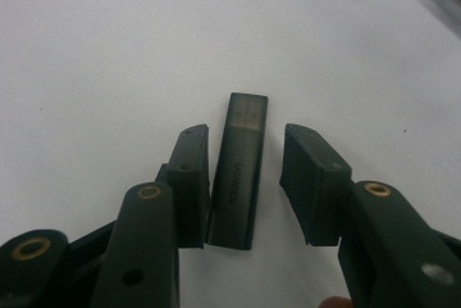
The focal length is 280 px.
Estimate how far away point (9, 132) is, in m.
0.128
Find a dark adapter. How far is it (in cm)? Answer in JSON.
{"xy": [234, 191], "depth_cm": 10.6}
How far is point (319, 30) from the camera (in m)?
0.126
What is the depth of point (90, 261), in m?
0.064
